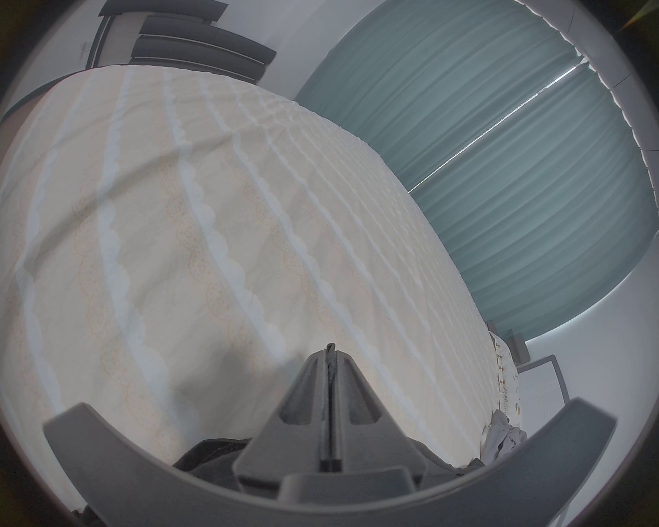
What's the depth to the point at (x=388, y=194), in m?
0.576 meters or so.
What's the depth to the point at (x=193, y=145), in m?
0.144 meters or so.
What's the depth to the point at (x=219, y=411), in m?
0.076 meters or so.
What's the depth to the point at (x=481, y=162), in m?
0.912 meters or so.
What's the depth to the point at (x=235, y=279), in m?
0.126 meters or so.
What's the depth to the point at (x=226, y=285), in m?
0.119 meters or so.
